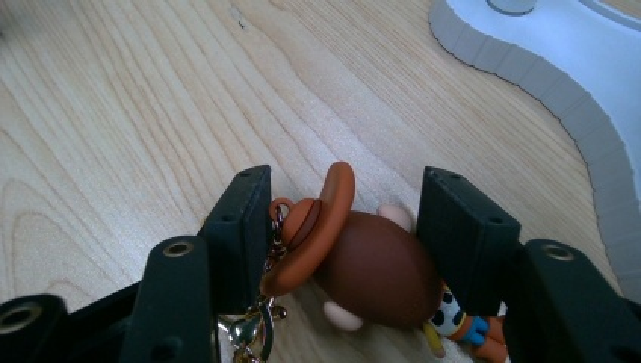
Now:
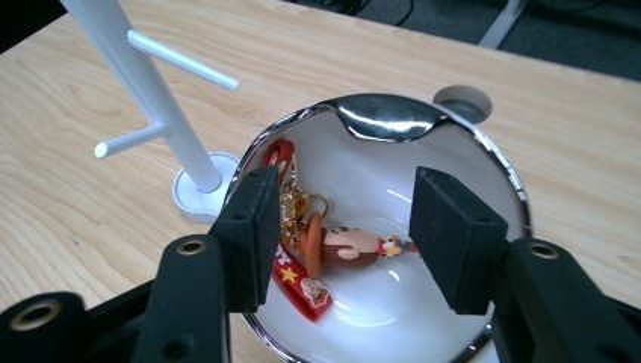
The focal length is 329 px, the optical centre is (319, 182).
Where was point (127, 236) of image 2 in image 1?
[332, 43]
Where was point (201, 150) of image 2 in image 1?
out of view
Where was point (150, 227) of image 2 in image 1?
[373, 43]
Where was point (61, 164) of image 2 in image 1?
out of view
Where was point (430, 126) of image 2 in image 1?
out of view
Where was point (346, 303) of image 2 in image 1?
out of view
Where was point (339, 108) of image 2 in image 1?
out of view
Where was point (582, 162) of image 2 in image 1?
out of view
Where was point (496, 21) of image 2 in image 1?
out of view
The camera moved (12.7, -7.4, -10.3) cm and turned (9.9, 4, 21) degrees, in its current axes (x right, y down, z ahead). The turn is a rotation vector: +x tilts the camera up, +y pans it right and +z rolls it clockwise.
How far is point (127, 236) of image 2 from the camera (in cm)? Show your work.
In image 1: (332, 43)
Lens distortion: small
With the camera's turn undone = (332, 43) rotated by (-9.9, -4, -21) degrees = (271, 113)
Parallax in x = 271 - 127 = 144 px
Pixels from centre = 271 - 319 = -48 px
Depth = (focal length × move right - pixels from centre × move ahead) / parallax = (329 × 12.7 - (-48) × (-10.3)) / 144 = (4178.3 - 494.4) / 144 = 3683.9 / 144 = 25.6 cm
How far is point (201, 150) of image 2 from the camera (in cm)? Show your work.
In image 1: out of view, so can't triangulate
Depth ≈ 22.6 cm
